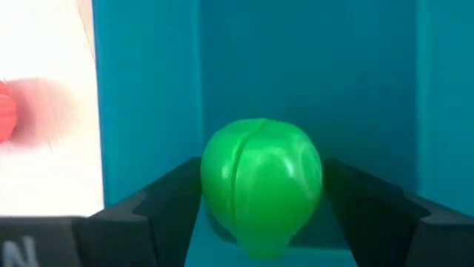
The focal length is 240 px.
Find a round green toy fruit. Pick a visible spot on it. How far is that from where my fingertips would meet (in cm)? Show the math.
Where the fingertips would meet: pixel (259, 172), depth ≈ 10.9 cm
Round green toy fruit: pixel (261, 185), depth ≈ 8.4 cm
Ahead = object depth − fingertip depth = 8.4 − 10.9 = -2.5 cm
Right of the fingertips ≈ -0.2 cm
Down from the fingertips ≈ 0.0 cm
Distance = √(ahead² + right² + down²) = √((-2.5)² + (-0.2)² + 0.0²) = 2.5 cm
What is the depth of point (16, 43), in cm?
15.3
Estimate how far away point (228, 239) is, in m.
0.134
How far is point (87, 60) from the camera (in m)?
0.145
